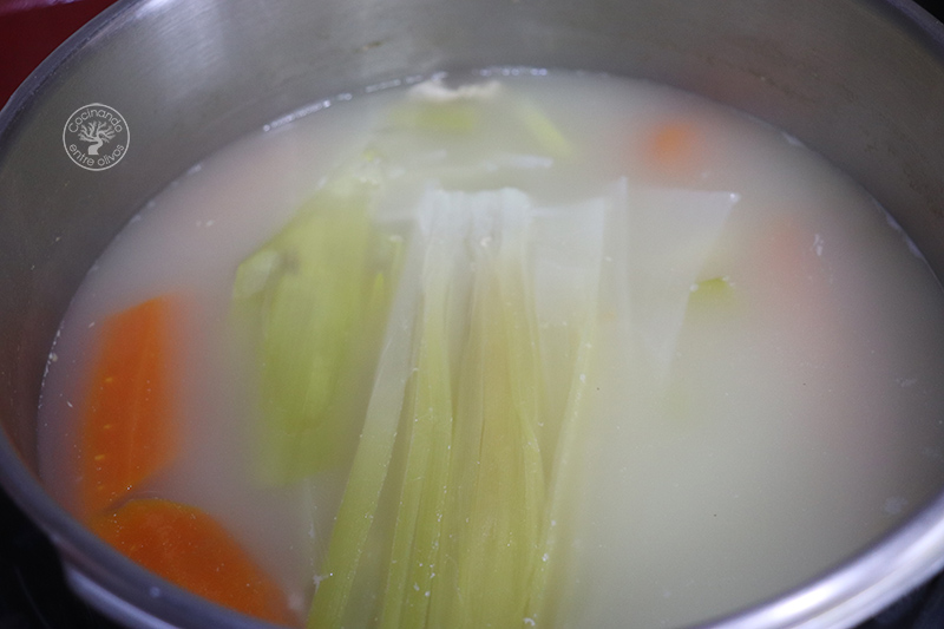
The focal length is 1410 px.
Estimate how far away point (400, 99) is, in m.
0.386
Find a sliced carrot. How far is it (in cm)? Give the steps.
Position in the image: (129, 404)
Edge pixels: (105, 508), (152, 300)
Span in pixels = sqrt((152 - 105)^2 + (508 - 300)^2) = 213 px
Physical span ≈ 4.8 cm
Distance = focal length * physical span / span in pixels = 1410 * 4.8 / 213 = 31.8 cm
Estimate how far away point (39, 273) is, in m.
0.323
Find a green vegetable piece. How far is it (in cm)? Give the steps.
Position in the image: (315, 327)
Edge pixels: (292, 480), (339, 181)
Span in pixels = sqrt((339 - 292)^2 + (480 - 181)^2) = 303 px
Physical span ≈ 7.0 cm
Distance = focal length * physical span / span in pixels = 1410 * 7.0 / 303 = 32.6 cm
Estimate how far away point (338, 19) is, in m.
0.369
